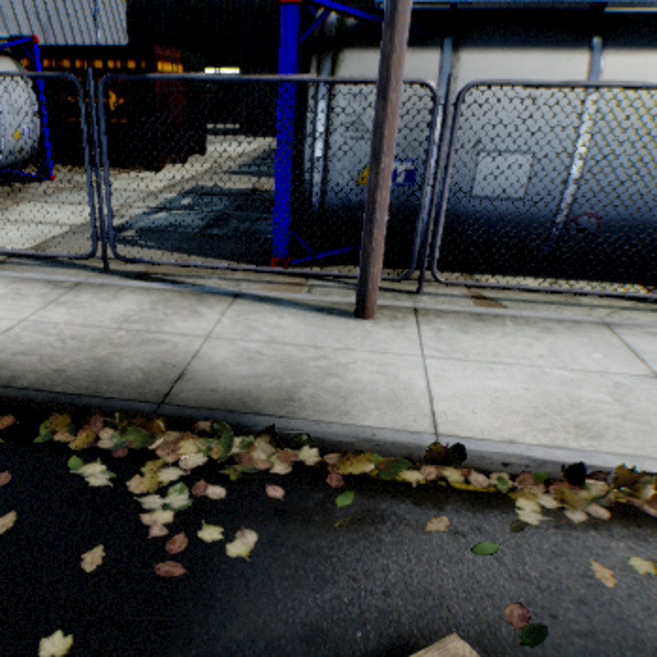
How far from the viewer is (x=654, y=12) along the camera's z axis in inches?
294

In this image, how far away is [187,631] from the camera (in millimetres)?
2586

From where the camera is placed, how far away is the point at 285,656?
99.7 inches

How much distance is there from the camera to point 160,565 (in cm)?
293

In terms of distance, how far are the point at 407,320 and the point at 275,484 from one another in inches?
114

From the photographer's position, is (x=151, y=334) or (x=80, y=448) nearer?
(x=80, y=448)

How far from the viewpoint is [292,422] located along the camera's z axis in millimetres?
4080

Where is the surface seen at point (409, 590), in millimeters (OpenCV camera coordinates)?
(393, 1323, 2995)

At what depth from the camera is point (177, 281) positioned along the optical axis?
22.9ft

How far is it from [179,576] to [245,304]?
380 centimetres

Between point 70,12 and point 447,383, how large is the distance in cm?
4747

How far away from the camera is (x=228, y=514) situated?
340 cm

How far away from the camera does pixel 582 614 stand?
297 centimetres

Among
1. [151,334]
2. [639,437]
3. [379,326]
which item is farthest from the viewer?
[379,326]

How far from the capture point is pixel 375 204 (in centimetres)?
573

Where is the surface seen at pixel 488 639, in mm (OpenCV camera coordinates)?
(718, 1432, 2762)

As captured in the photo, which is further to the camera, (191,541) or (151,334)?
(151,334)

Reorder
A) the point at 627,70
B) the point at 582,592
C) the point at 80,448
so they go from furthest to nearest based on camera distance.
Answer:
the point at 627,70, the point at 80,448, the point at 582,592

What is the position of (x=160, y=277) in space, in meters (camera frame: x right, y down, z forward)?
(-2.04, -0.59, 7.10)

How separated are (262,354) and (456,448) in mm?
1896

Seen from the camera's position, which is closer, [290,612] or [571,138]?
[290,612]

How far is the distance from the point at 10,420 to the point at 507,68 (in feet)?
20.4

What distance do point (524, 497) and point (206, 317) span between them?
341 cm
